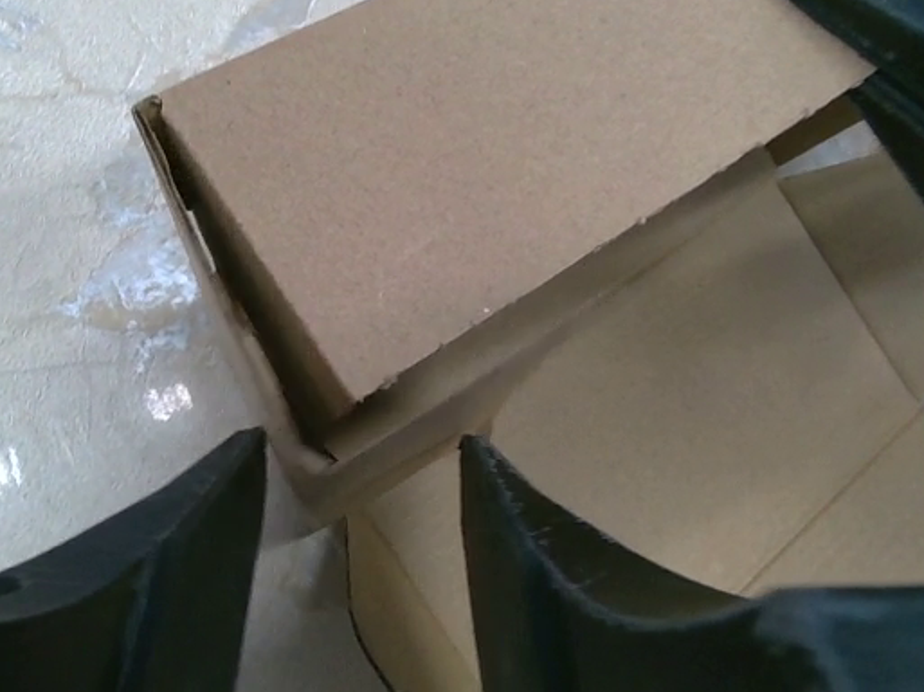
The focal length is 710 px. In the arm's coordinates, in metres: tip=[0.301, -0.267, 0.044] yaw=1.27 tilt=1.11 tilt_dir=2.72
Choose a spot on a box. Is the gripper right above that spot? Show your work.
Box: at (746, 415)
Going straight down, the gripper lands at: (337, 462)
Offset right in the picture ≈ 0.122 m
Offset up in the picture ≈ 0.016 m
Picture right, in the arm's axes = (cos(yaw), sin(yaw)) = (cos(1.27), sin(1.27)) = (0.296, 0.955)
Picture up, in the arm's axes = (-sin(yaw), cos(yaw)) = (-0.955, 0.296)
Move = offset right · picture right + offset up · picture up = 0.122 · (0.296, 0.955) + 0.016 · (-0.955, 0.296) = (0.021, 0.121) m
New position = tip + move = (0.301, -0.267) + (0.021, 0.121) = (0.322, -0.146) m
Distance to move = √(0.021² + 0.121²) = 0.123 m
Lined up (within 0.02 m)? 0.123 ≥ 0.02, so no
